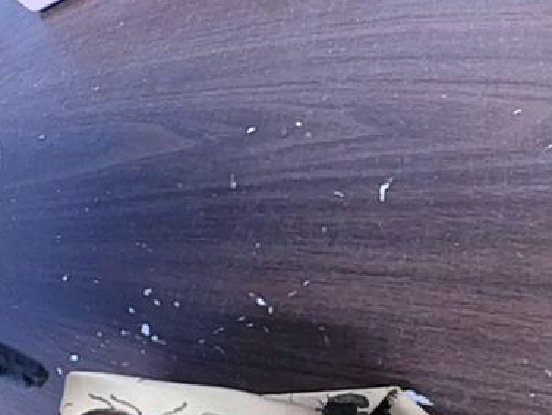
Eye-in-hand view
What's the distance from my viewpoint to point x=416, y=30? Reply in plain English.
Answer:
That's 19.3 cm.
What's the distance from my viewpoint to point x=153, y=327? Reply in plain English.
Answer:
That's 18.1 cm.
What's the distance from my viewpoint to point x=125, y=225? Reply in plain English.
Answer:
That's 21.4 cm.
